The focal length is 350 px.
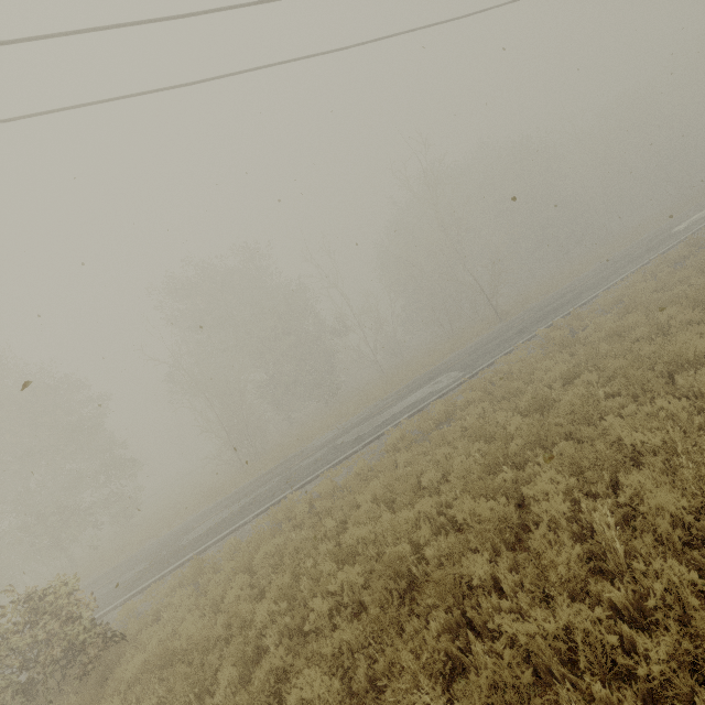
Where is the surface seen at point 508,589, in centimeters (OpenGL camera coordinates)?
(201, -305, -454)

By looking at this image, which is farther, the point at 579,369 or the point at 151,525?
the point at 151,525

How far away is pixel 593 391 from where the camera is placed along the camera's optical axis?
25.3ft

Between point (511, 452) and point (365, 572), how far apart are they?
3.64 metres

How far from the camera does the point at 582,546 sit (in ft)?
13.7

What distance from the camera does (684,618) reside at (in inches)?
134

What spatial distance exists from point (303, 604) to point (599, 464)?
5899 millimetres

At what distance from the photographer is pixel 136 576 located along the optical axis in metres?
14.0

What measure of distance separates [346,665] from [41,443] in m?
27.3

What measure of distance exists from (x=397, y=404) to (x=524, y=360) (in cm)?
689

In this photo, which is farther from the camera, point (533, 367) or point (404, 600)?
point (533, 367)

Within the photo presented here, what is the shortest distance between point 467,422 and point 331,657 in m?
7.42

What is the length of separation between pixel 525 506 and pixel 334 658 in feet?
12.8

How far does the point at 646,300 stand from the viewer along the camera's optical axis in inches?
459

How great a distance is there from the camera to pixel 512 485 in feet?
20.9

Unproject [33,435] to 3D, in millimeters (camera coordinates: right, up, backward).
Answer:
(-20850, -5438, -23047)

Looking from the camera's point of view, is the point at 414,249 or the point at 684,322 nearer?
the point at 684,322

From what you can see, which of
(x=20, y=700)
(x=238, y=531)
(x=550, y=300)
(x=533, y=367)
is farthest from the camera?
(x=550, y=300)

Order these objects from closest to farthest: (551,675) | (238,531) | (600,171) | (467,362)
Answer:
1. (551,675)
2. (238,531)
3. (467,362)
4. (600,171)

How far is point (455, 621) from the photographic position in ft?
14.9

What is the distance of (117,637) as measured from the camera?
28.0 feet
